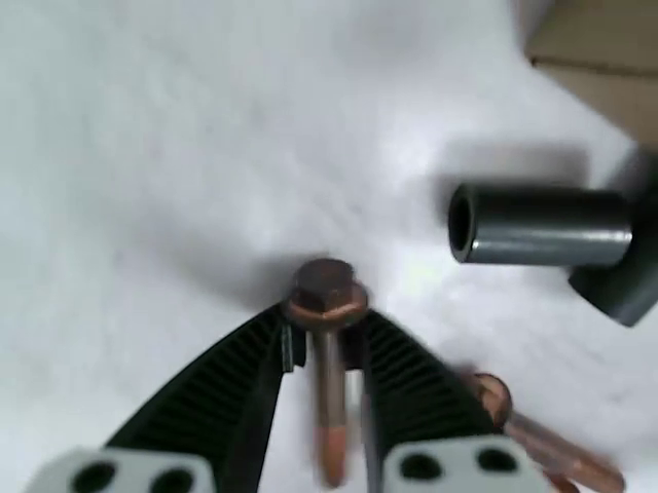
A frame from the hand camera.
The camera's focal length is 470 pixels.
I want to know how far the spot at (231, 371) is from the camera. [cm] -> I'd estimate 10.3 centimetres.
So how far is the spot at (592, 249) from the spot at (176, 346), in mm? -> roughly 117 millimetres
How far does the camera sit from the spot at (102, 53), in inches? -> Roughly 4.3 inches.
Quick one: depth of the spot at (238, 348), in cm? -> Depth: 11.0 centimetres.
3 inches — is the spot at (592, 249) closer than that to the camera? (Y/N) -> N.
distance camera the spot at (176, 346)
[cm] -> Roughly 14.2 centimetres.
